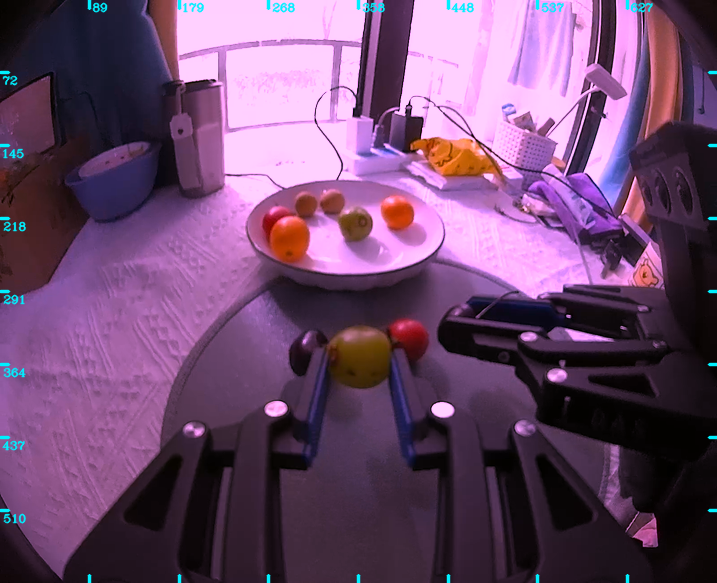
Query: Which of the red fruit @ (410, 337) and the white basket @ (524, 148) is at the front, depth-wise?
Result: Closer: the red fruit
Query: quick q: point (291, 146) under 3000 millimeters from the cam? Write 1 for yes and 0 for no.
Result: 1
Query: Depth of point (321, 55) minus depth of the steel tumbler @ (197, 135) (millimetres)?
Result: By about 1041 millimeters.
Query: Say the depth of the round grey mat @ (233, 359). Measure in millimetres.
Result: 160 millimeters or so.
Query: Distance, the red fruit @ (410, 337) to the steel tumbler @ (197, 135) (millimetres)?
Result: ~331 millimeters
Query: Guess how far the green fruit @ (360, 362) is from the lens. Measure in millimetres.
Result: 109 millimeters or so.
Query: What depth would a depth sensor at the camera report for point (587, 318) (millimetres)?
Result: Estimated at 110 millimeters.
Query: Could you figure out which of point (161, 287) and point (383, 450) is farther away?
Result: I'd go with point (161, 287).
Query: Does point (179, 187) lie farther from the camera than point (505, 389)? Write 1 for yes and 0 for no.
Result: 1
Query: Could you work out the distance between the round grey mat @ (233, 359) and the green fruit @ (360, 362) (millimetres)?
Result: 97 millimeters
